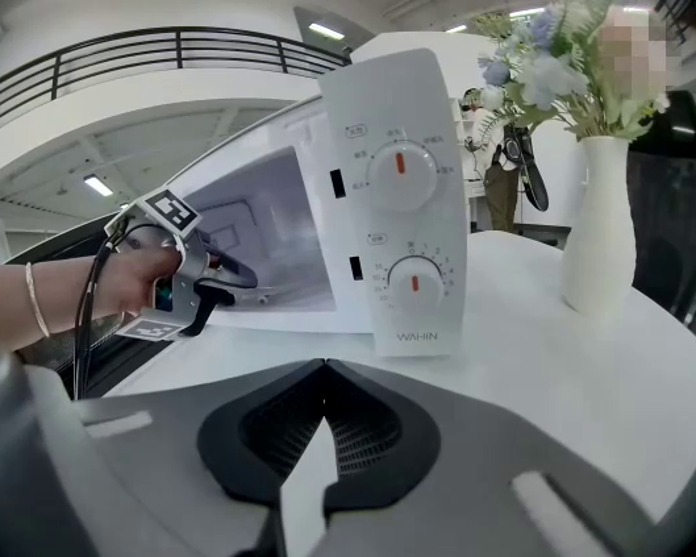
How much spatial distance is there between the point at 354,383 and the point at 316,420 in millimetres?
42

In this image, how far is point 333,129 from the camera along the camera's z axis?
0.333 ft

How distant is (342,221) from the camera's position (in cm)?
15.7

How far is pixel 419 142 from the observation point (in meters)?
0.096

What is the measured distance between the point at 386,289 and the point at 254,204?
0.407 metres

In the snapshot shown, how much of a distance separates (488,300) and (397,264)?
22.4 cm

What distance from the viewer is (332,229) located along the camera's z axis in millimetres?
163

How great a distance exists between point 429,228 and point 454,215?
1.7 cm

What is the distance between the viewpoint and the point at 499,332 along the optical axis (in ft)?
0.710

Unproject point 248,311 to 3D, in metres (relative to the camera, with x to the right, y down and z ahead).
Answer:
(-0.140, 0.047, 0.258)

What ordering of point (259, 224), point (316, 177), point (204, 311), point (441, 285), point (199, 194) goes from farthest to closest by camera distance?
1. point (259, 224)
2. point (204, 311)
3. point (199, 194)
4. point (316, 177)
5. point (441, 285)

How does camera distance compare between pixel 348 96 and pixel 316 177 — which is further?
pixel 316 177

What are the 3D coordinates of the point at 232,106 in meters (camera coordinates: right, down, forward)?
(-1.320, -2.017, 1.636)

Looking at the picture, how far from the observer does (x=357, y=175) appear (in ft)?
0.368

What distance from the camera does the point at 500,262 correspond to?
33.4 cm

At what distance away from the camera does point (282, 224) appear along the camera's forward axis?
0.453 meters

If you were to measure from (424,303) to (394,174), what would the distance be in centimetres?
8.2

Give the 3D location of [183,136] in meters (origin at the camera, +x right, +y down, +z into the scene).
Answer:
(-2.108, -1.847, 1.736)

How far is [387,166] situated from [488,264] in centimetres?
34.8

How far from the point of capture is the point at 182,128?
1.580 m

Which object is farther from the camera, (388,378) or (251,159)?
(251,159)

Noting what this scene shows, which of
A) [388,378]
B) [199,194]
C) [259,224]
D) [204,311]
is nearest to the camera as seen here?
[388,378]

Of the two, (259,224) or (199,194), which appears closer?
(199,194)
